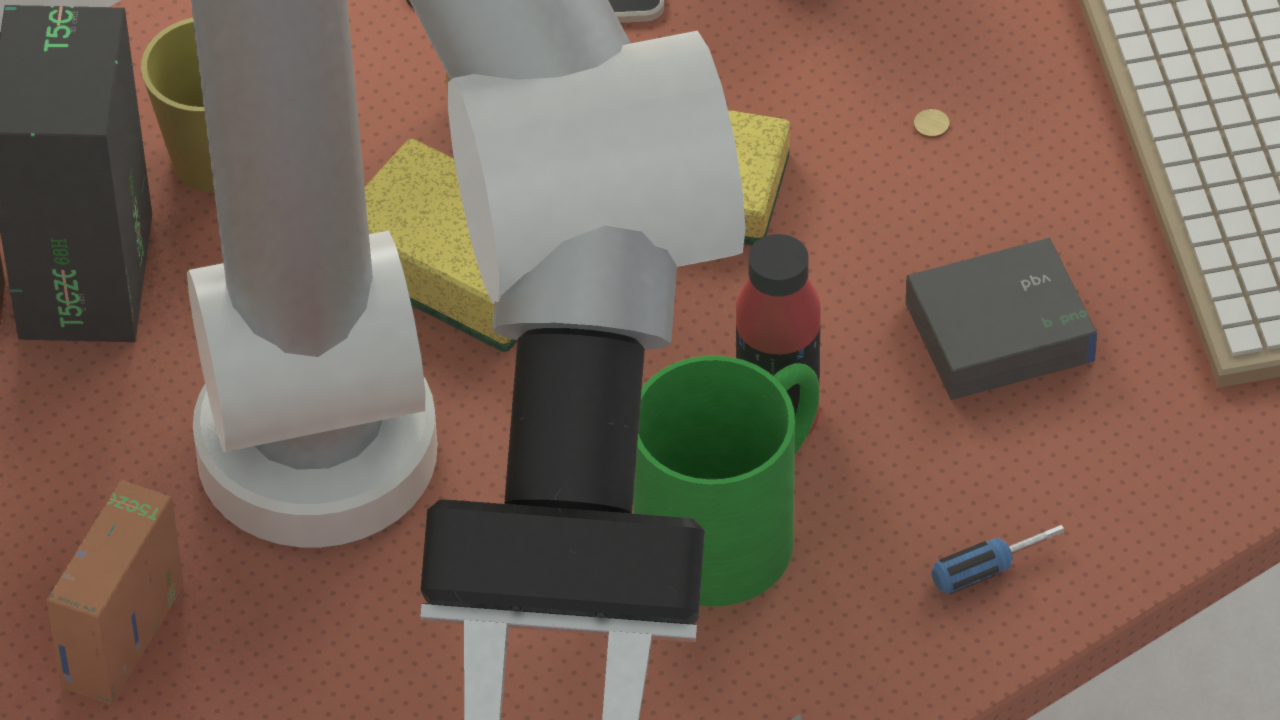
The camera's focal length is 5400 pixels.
Q: how far away is the coin at <931, 123> from the camera in this shot
Round it.
A: 291 centimetres.
Q: What's the distance between the mug at <726, 464> and the box at <72, 174>? Round it.
A: 36 centimetres.
Q: Where along the depth axis is pixel <102, 525>, counting from the camera? Round it.
A: 266 centimetres.
Q: For my depth test, please say which of pixel <575, 196> and the box at <72, 174> is the farther object.
A: The box at <72, 174>.
Q: What's the depth to the mug at <726, 464>? Round it.
A: 275 centimetres.
Q: how far away is pixel <528, 334> from the camera in this shot
Round it.
A: 218 centimetres.
Q: What's the distance between pixel <575, 196> and pixel <667, 387>? Round it.
A: 55 centimetres.
